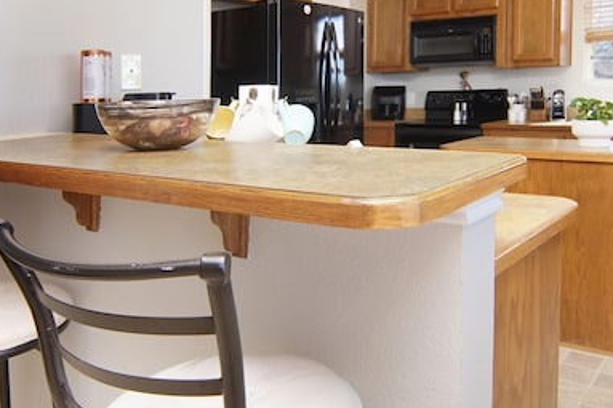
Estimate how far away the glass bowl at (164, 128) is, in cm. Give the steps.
Edge pixels: (95, 108), (218, 104)
Actual size ≈ 26.1 cm
Apparent size = sqrt((218 - 95)^2 + (108 - 104)^2) = 123 px
Focal length ≈ 690 px
Depth = focal length * actual size / apparent size = 690 * 26.1 / 123 = 146.4 cm
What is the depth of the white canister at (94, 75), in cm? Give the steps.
Edge pixels: (96, 48), (95, 102)
Actual size ≈ 15.8 cm
Apparent size = sqrt((96 - 95)^2 + (102 - 48)^2) = 54 px
Depth = focal length * actual size / apparent size = 690 * 15.8 / 54 = 201.9 cm
